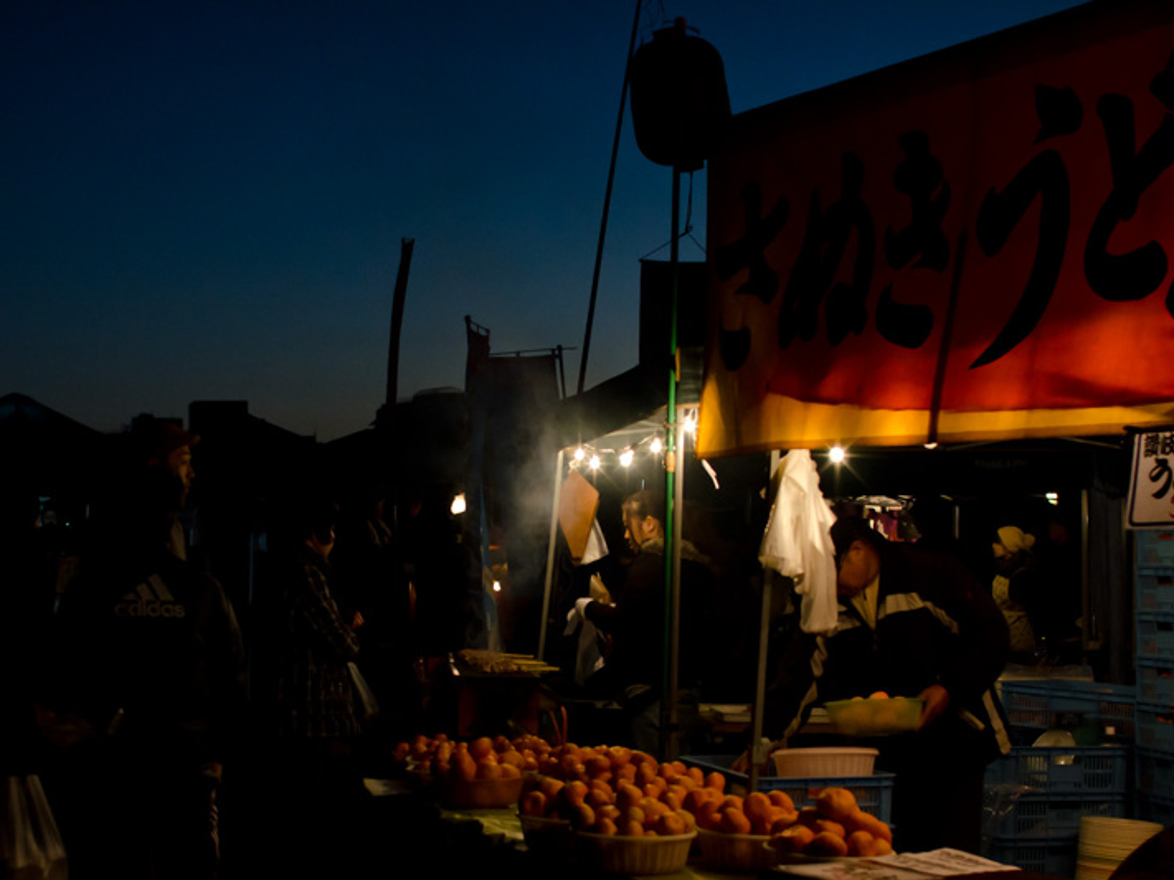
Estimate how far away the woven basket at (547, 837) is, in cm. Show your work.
Opposite edges: (523, 837), (573, 837)
Real size ≈ 19.3 cm
Size in the image = 573 - 523 = 50 px
Focal length ≈ 1180 px
Distance from the camera = focal length · real size / size in the image = 1180 · 19.3 / 50 = 455.5 cm
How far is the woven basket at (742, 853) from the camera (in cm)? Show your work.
Opposite edges: (697, 847), (777, 856)
Real size ≈ 29.1 cm
Size in the image = √((777 - 697)² + (856 - 847)²) = 81 px
Distance from the camera = focal length · real size / size in the image = 1180 · 29.1 / 81 = 423.9 cm
